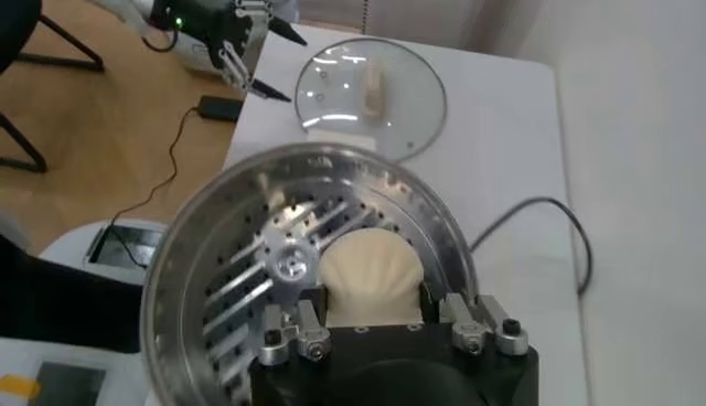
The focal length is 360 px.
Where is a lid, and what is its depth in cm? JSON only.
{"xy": [371, 95], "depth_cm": 60.8}
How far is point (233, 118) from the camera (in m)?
1.532
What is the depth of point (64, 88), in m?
1.577
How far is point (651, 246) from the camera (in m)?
0.442
